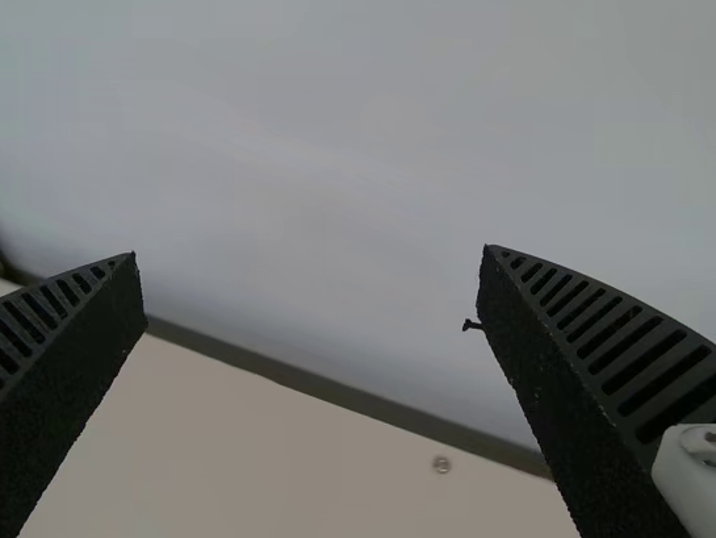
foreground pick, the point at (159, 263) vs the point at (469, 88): The point at (469, 88)
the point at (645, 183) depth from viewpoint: 0.301 meters
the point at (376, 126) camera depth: 0.331 meters
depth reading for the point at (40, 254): 0.594 meters
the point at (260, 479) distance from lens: 0.429 meters
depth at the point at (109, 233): 0.515 meters
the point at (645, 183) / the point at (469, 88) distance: 0.116 meters
